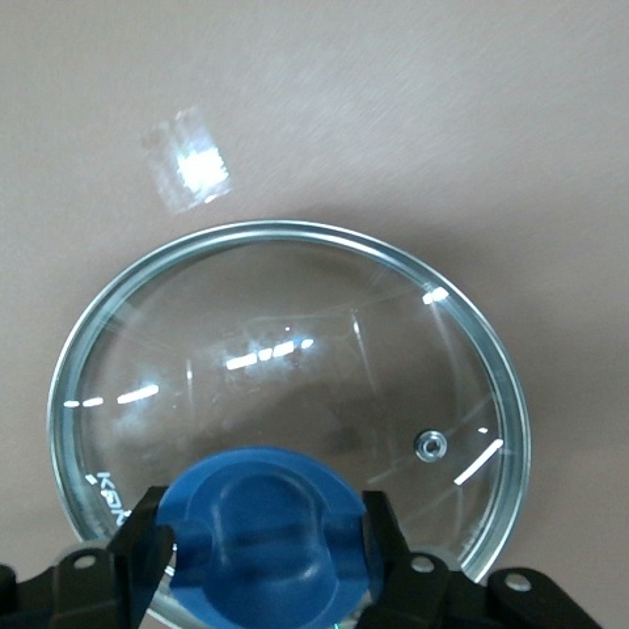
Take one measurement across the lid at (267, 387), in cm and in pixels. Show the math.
True size ≈ 16.6 cm
Opposite edges: (58, 366), (526, 414)
Size in pixels = √((526 - 58)² + (414 - 366)²) = 470 px
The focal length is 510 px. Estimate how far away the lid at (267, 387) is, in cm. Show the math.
Distance = focal length · true size / size in pixels = 510 · 16.6 / 470 = 18.0 cm
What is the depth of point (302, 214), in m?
0.172
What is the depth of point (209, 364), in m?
0.181
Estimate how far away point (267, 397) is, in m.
0.183
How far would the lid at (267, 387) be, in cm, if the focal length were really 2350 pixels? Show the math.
Distance = focal length · true size / size in pixels = 2350 · 16.6 / 470 = 83.0 cm
